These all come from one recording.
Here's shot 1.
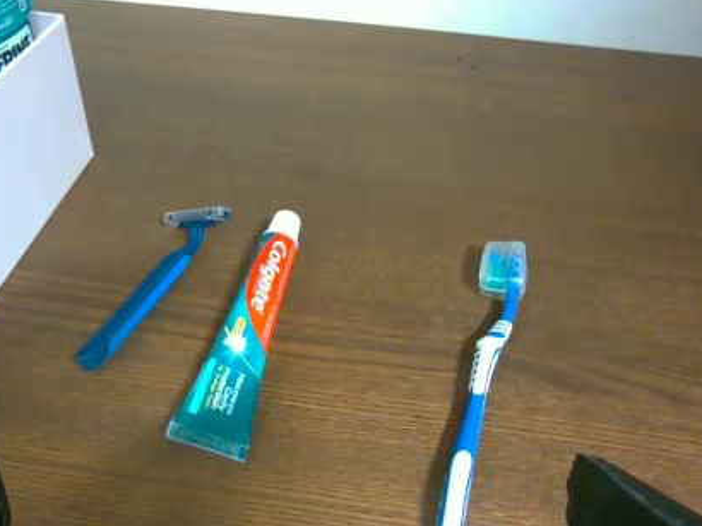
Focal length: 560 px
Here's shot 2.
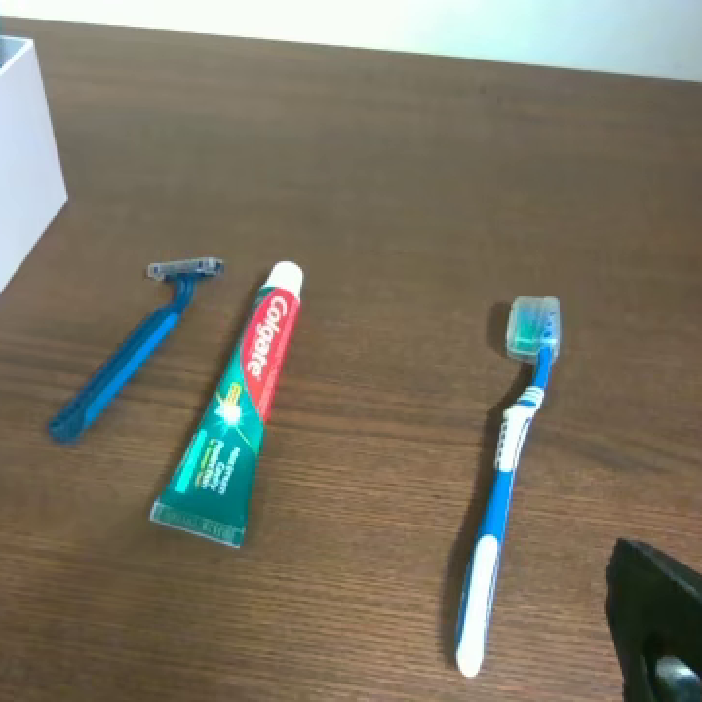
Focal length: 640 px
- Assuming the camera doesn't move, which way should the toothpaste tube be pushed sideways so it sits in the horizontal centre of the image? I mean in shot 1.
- right
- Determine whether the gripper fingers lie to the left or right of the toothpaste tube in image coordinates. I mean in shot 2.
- right
